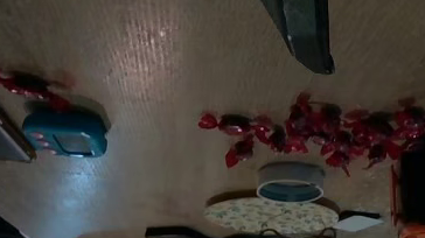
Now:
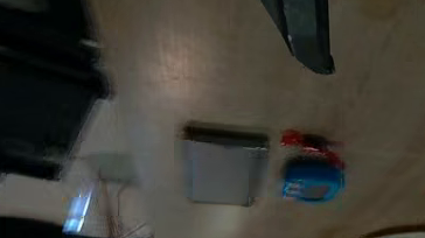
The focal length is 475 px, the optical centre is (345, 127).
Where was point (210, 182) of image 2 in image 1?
out of view
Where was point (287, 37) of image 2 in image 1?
on the gripper
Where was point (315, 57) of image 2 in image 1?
on the gripper
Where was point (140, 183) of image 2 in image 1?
out of view
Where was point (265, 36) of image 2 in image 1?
out of view
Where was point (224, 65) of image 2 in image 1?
out of view
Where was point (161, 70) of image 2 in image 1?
out of view
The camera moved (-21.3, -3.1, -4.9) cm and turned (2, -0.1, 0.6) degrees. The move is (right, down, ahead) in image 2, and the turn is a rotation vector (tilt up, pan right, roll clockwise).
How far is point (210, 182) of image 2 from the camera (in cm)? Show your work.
In image 1: out of view, so can't triangulate
Depth by eye ≈ 46.2 cm
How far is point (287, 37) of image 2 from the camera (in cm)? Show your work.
In image 1: it moves with the camera, so can't triangulate
Depth by eye ≈ 9.0 cm
